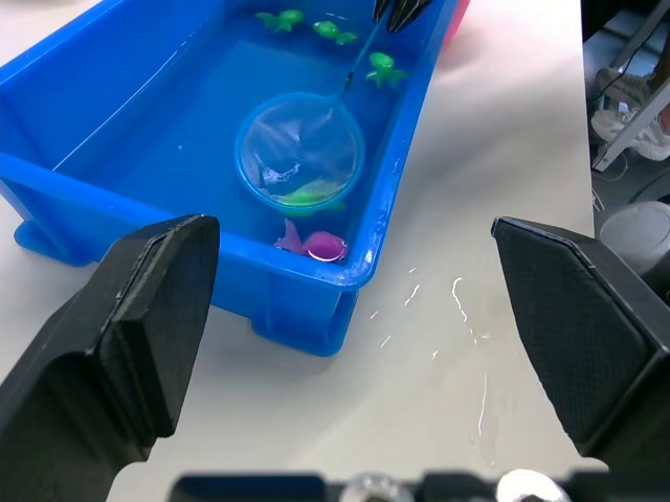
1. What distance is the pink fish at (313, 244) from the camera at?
~23.4cm
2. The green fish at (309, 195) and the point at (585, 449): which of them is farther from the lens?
The green fish at (309, 195)
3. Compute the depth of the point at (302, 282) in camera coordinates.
~17.1cm
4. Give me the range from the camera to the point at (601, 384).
~6.3cm
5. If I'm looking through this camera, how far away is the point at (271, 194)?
~23.8cm
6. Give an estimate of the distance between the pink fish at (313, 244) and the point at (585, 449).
~17.9cm
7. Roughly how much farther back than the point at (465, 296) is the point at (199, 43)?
~6.4cm
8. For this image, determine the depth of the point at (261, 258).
~16.1cm
